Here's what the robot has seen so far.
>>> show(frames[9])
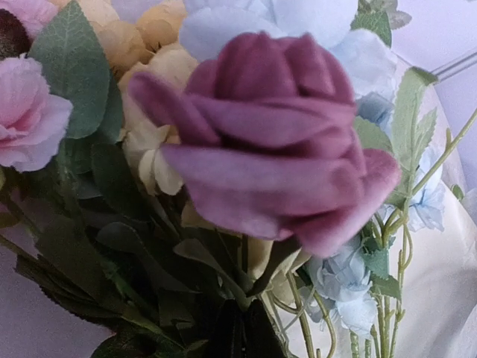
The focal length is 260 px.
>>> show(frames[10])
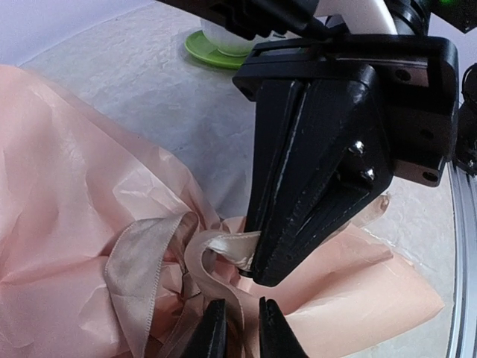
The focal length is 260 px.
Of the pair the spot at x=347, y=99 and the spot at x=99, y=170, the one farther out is the spot at x=99, y=170.
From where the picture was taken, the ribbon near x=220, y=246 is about 8.8cm away.
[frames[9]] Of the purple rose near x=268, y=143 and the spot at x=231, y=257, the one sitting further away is the spot at x=231, y=257.
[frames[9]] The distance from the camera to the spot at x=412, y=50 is 42.7cm.
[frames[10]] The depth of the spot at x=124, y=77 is 31.5cm.
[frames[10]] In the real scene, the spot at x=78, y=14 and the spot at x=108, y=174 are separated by 52.3cm, point to point.
